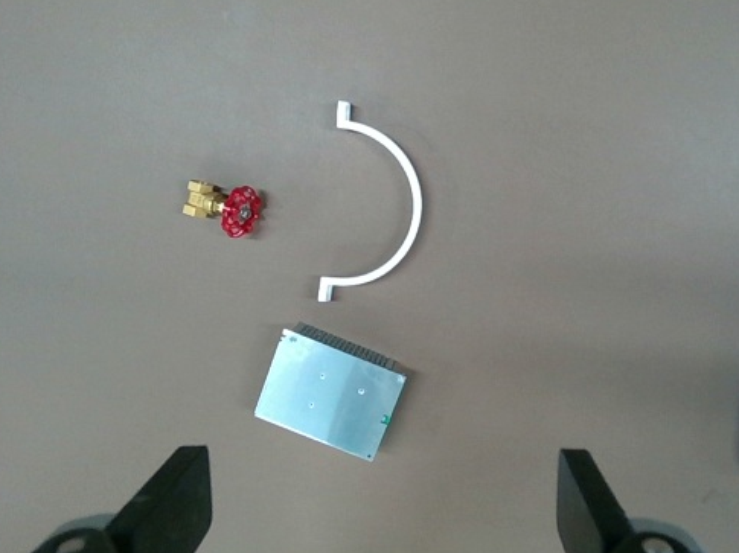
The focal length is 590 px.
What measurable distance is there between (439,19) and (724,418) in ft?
1.631

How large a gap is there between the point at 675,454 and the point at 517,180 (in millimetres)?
333

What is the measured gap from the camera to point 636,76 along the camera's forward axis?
541mm

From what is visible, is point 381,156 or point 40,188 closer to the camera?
point 381,156

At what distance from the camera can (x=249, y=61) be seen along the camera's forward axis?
59.0cm

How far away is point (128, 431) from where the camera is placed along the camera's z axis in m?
0.674

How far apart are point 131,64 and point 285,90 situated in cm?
15.9

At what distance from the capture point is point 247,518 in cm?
67.3

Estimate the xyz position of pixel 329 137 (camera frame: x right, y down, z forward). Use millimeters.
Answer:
(-39, -139, 591)

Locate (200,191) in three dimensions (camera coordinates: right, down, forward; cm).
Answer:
(-16.6, -8.5, 59.7)

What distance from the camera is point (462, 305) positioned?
1.970 ft

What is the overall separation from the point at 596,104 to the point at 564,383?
0.927ft

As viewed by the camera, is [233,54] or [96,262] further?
[96,262]

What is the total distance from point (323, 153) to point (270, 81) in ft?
0.288

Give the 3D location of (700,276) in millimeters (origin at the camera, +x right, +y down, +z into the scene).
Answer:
(331, 0, 563)

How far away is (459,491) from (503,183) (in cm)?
33.0

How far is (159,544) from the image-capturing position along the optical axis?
0.129 m

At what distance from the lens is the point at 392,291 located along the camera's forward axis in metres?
0.608

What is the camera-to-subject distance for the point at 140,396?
0.666 metres

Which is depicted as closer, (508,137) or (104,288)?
(508,137)

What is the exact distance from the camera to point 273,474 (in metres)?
0.660
